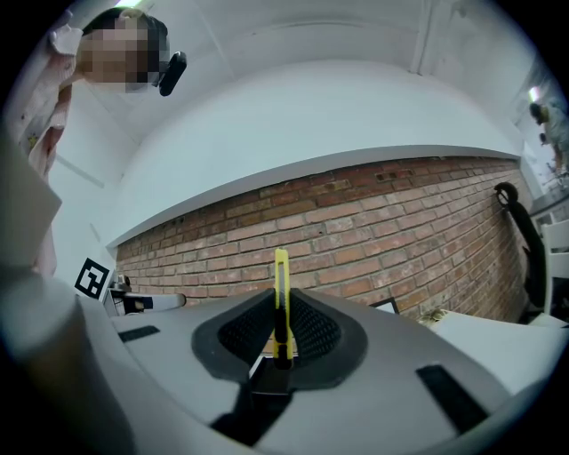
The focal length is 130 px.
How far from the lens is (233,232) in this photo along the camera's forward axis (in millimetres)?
584

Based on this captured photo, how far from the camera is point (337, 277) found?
44.4 cm

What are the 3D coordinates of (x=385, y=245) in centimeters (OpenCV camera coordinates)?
(37.7, 7.6, 44.0)

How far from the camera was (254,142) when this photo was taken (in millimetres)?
538

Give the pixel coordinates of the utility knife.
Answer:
(281, 285)

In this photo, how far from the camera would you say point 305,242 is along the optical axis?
1.677ft

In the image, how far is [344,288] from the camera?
0.427 metres

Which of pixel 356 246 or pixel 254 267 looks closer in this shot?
pixel 356 246

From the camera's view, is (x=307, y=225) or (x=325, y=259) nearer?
(x=325, y=259)

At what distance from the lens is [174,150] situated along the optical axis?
725mm

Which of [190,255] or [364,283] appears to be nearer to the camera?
[364,283]

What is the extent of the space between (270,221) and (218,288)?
37.2 cm

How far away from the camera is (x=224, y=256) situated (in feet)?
1.834

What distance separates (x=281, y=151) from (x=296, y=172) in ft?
0.340

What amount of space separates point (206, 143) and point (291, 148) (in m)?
0.527

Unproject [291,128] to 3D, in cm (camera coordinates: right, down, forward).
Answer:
(2.2, -43.7, 52.5)

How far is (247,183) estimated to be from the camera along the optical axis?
52.5 cm

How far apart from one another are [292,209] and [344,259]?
0.947ft
